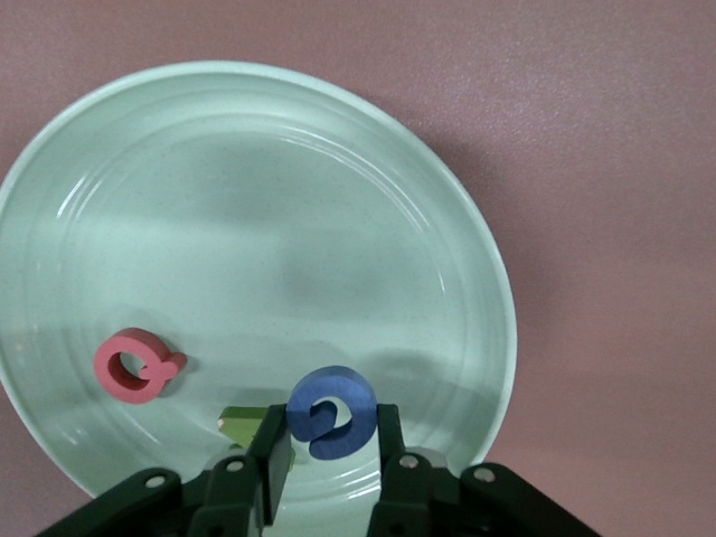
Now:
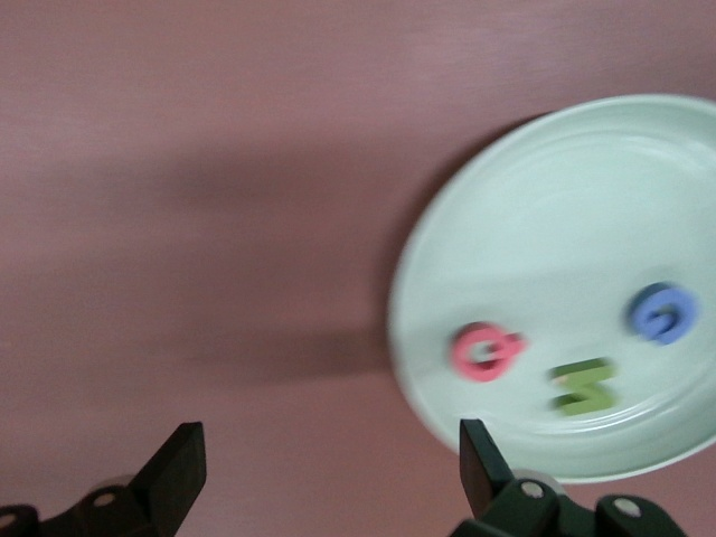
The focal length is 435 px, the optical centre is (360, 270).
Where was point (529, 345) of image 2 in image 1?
[196, 370]
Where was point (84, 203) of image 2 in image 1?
out of view
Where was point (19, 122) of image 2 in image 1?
out of view
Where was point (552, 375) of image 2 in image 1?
[222, 414]
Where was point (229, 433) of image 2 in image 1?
out of view
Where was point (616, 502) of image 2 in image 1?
on the gripper
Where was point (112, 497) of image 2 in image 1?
on the gripper
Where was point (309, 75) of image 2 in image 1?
out of view
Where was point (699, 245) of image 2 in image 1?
[398, 297]
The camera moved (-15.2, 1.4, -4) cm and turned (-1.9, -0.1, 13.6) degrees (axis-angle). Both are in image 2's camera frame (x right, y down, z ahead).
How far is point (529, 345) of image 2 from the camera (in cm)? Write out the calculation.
Same point in image 1: (196, 370)
Lens distortion: small
With the camera's turn undone = (196, 370) rotated by (1.9, 0.1, -13.6) degrees = (224, 390)
Disparity in x = 224 − 529 = -305 px
Pixels from centre = 224 − 360 = -136 px
Depth = (focal length × move right − pixels from centre × move ahead) ÷ disparity = (435 × (-15.2) − (-136) × (-4)) ÷ (-305) = (-6612 − 544) ÷ (-305) = -7156 ÷ (-305) = 23.5 cm
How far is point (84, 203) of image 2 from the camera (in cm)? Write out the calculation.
Same point in image 1: out of view, so can't triangulate
Depth ≈ 21.8 cm
